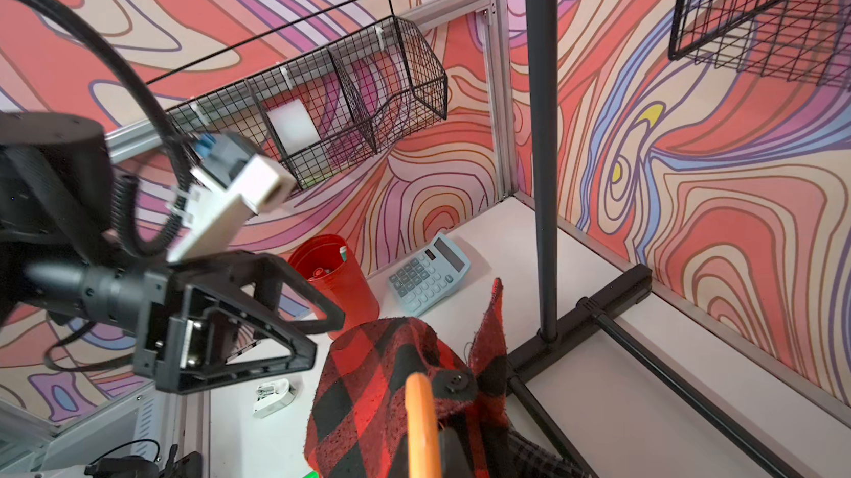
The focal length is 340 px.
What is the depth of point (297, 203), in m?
0.641
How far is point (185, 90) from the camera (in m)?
0.479
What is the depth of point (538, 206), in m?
0.353
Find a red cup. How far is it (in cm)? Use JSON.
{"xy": [345, 287], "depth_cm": 54.7}
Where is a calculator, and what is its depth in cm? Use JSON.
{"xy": [427, 278], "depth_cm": 64.9}
